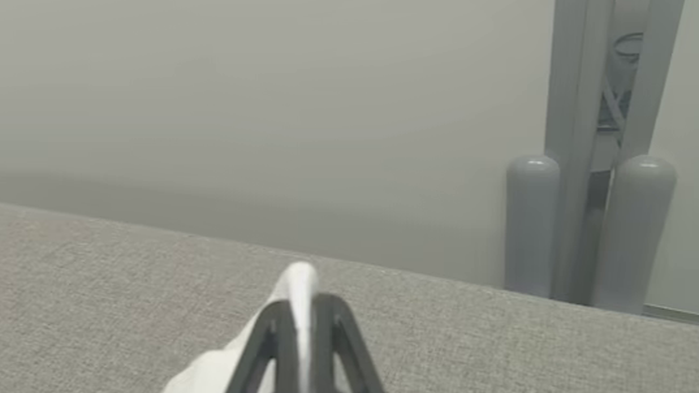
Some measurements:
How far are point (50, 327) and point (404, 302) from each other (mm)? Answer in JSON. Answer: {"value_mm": 163}
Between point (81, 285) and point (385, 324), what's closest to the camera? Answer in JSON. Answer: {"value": "point (385, 324)"}
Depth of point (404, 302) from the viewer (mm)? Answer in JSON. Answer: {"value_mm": 250}
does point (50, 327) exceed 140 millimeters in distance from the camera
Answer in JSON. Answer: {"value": true}
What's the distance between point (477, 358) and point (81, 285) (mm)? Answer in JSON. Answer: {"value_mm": 192}
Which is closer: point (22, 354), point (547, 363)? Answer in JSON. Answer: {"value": "point (547, 363)"}
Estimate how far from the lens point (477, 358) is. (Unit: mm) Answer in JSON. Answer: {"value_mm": 229}
